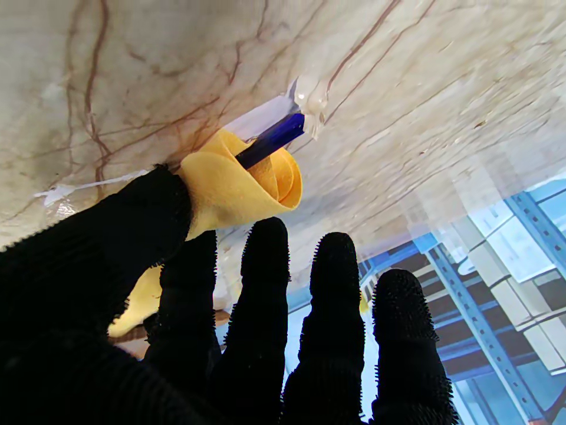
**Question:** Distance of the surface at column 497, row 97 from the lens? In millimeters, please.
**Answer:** Close to 144 millimeters.

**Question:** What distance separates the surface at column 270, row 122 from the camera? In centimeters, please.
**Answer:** It's 10.1 centimeters away.

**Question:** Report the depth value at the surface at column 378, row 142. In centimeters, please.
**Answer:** The depth is 14.1 centimeters.

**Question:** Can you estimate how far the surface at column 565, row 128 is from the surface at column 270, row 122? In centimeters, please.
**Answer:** 21.5 centimeters

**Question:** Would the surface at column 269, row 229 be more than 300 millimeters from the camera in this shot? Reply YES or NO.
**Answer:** NO.

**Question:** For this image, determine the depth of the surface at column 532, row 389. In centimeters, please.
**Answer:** Looks like 33.9 centimeters.

